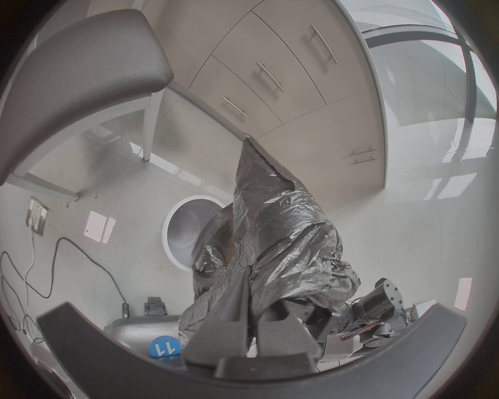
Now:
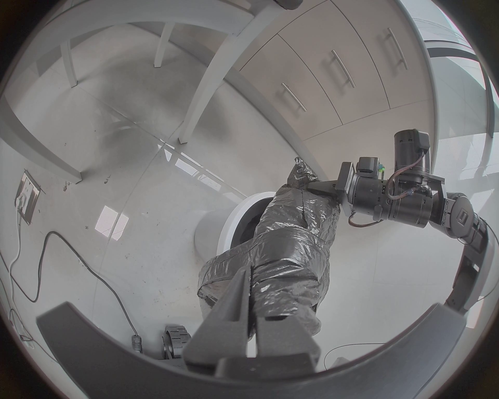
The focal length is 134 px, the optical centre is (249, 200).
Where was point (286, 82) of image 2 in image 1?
[226, 94]
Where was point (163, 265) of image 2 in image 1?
[141, 250]
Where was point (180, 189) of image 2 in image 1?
[148, 195]
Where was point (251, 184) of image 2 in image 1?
[205, 184]
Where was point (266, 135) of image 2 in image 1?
[220, 139]
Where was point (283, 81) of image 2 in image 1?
[224, 94]
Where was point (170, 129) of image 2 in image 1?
[136, 150]
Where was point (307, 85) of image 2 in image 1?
[244, 95]
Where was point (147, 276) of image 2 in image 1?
[131, 260]
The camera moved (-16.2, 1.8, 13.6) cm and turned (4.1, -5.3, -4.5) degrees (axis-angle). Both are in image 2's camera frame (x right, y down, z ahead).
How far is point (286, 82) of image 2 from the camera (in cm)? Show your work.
In image 1: (226, 94)
Lens distortion: too large to triangulate
Depth: about 41.1 cm
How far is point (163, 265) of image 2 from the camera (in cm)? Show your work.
In image 1: (141, 250)
Lens distortion: too large to triangulate
Depth: about 31.7 cm
